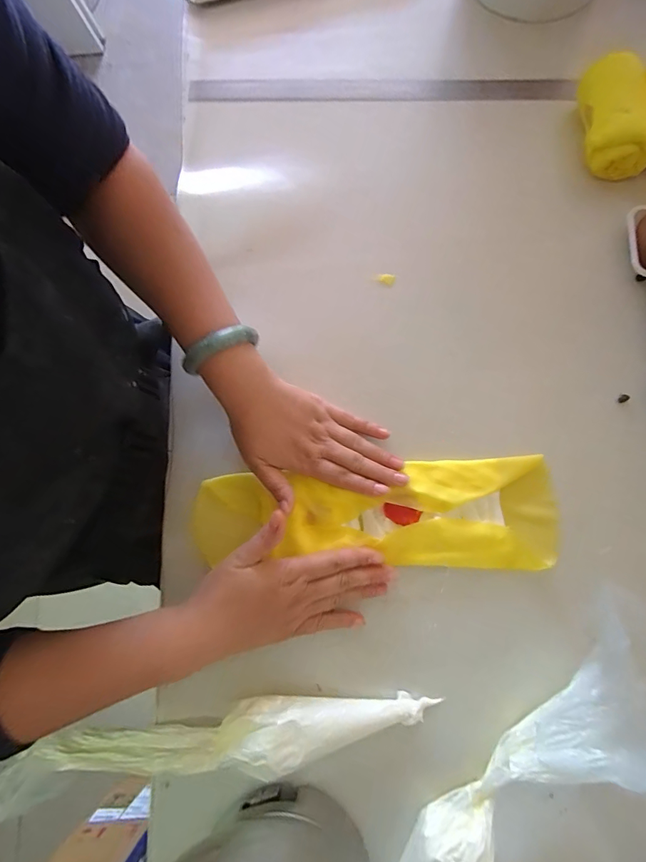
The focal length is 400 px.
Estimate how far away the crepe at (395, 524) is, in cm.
37.8
